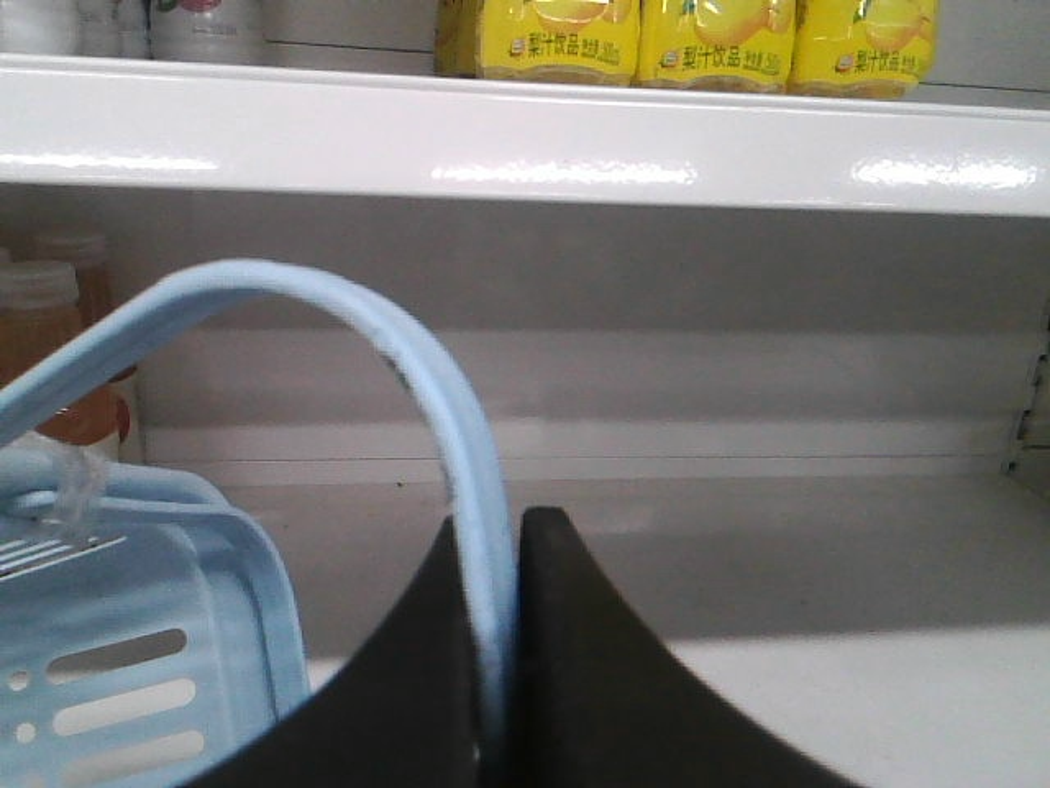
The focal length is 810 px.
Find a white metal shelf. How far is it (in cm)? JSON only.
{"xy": [525, 148], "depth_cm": 23.1}
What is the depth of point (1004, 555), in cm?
59.3
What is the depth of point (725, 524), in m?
0.60
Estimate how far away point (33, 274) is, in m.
0.43
